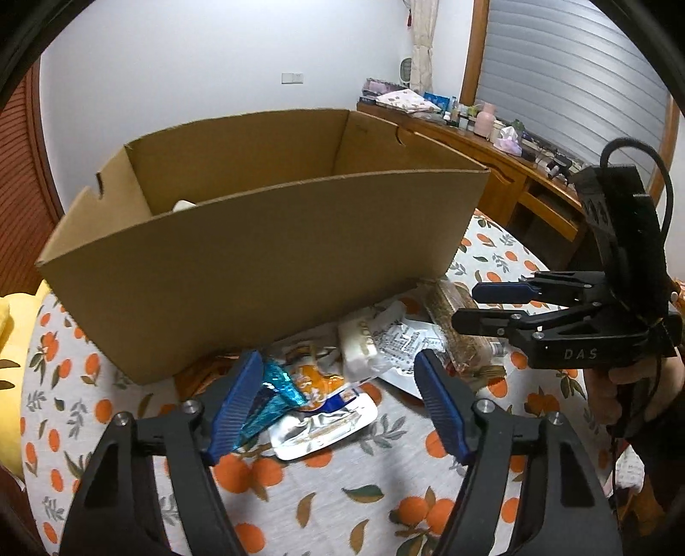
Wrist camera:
Between the white-wrapped snack @ <359, 342> and the spot at <448, 195>, the distance is 4.7 inches.
The distance from the camera to the orange pouch @ <321, 385> is 6.0 inches.
Of the white-wrapped snack @ <359, 342> and the silver packet @ <325, 427>, the camera is farther from the white-wrapped snack.
Along the camera's viewing axis, the shiny blue wrapper @ <274, 397> is 5.5 inches out.
The orange pouch @ <321, 385> and the shiny blue wrapper @ <274, 397> are 1.2 inches apart.
The camera is separated from the cardboard box @ <266, 261> by 5.1 inches.
Looking through the camera, the spot at <448, 195> is about 6.6 inches away.
By my estimate, the spot at <421, 72> is 56.6 inches from the camera.
